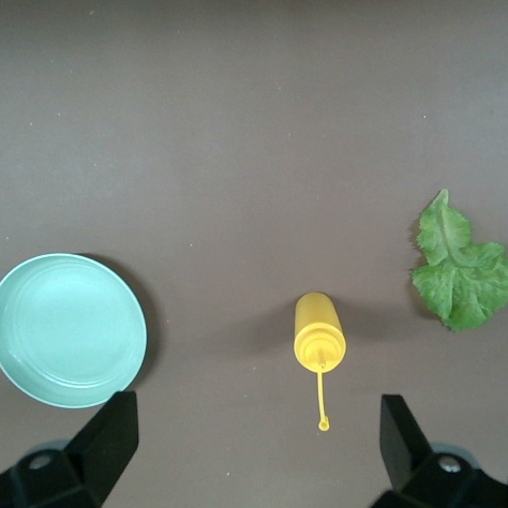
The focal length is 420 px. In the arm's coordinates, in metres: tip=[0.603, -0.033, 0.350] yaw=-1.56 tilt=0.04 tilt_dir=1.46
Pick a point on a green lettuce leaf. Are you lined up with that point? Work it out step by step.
Green lettuce leaf: at (466, 282)
Going straight down, the gripper lands at: (289, 269)
Offset right in the image ≈ 0.215 m
Offset up in the image ≈ -0.016 m
Image right, in the arm's axes = (cos(yaw), sin(yaw)) = (cos(-1.56), sin(-1.56)) = (0.011, -1.000)
Image up, in the arm's axes = (-sin(yaw), cos(yaw)) = (1.000, 0.011)
Move = offset right * image right + offset up * image up = 0.215 * (0.011, -1.000) + (-0.016) * (1.000, 0.011) = (-0.014, -0.215) m
New position = tip + move = (0.603, -0.033) + (-0.014, -0.215) = (0.589, -0.248) m
Length of the move = sqrt((-0.014)^2 + (-0.215)^2) = 0.215 m
Lined up (within 0.02 m)? 0.215 >= 0.02, so no
